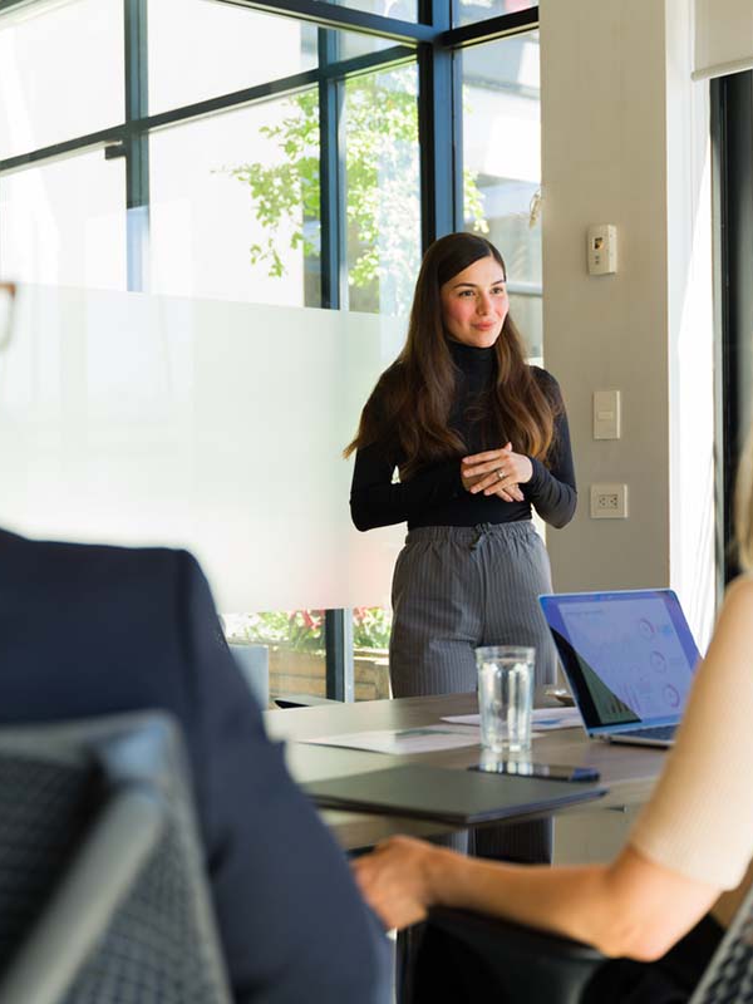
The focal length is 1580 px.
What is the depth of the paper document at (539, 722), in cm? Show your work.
Opposite edges: (443, 722), (578, 711)
True size across the view ≈ 21.0 cm
Apparent size = √((578 - 443)² + (722 - 711)²) = 135 px
Distance = focal length · true size / apparent size = 1580 · 21.0 / 135 = 245.8 cm
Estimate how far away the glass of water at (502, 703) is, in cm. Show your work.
Opposite edges: (505, 646), (505, 761)
True size across the view ≈ 15.3 cm
Apparent size = 761 - 646 = 115 px
Distance = focal length · true size / apparent size = 1580 · 15.3 / 115 = 210.2 cm
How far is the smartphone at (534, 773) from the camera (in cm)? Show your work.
Opposite edges: (469, 766), (600, 778)
True size across the view ≈ 15.7 cm
Apparent size = √((600 - 469)² + (778 - 766)²) = 132 px
Distance = focal length · true size / apparent size = 1580 · 15.7 / 132 = 187.9 cm
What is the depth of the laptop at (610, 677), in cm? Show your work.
Opposite edges: (557, 654), (700, 654)
True size across the view ≈ 21.7 cm
Apparent size = 700 - 557 = 143 px
Distance = focal length · true size / apparent size = 1580 · 21.7 / 143 = 239.8 cm
